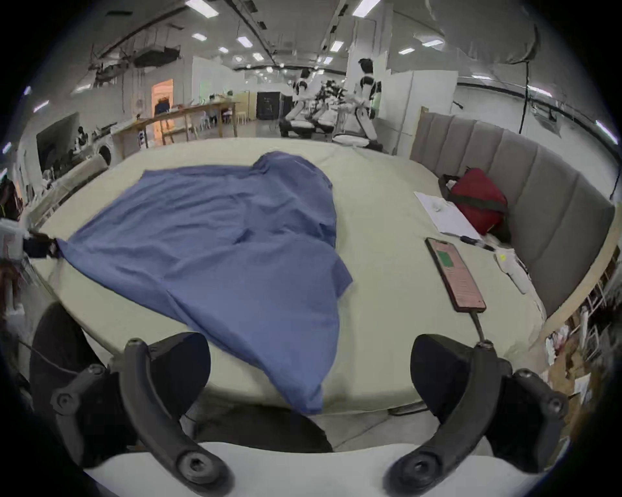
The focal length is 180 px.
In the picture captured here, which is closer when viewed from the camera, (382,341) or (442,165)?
(382,341)

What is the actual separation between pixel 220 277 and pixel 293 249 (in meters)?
0.094

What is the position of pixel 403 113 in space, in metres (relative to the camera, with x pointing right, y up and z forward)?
(1.572, 2.316, 2.308)

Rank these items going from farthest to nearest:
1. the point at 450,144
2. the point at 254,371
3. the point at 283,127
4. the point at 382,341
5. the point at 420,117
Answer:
the point at 283,127
the point at 420,117
the point at 450,144
the point at 382,341
the point at 254,371

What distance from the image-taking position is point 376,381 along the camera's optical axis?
0.141 metres

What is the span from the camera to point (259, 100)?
570.2cm

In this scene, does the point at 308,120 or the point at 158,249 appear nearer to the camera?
the point at 158,249

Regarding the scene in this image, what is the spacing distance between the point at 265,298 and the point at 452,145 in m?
0.921

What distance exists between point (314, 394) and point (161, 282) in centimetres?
20.6

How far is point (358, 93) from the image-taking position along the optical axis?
5.533 feet

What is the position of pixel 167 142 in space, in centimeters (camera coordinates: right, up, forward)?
(-256.9, 189.4, 224.3)

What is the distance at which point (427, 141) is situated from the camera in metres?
0.755

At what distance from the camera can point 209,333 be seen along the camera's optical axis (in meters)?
0.149

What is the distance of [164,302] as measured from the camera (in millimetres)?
161

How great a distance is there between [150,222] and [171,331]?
23.4 centimetres

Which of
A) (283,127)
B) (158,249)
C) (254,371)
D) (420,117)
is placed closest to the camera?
(254,371)

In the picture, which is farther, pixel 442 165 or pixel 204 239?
pixel 442 165

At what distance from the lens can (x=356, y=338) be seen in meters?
0.175

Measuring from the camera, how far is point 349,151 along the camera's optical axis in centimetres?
82.4

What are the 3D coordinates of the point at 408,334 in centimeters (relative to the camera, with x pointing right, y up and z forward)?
(11.2, -9.9, 17.9)

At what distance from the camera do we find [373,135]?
2.104 meters

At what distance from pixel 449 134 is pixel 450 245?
68.1 centimetres

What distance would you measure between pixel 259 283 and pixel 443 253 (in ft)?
1.031
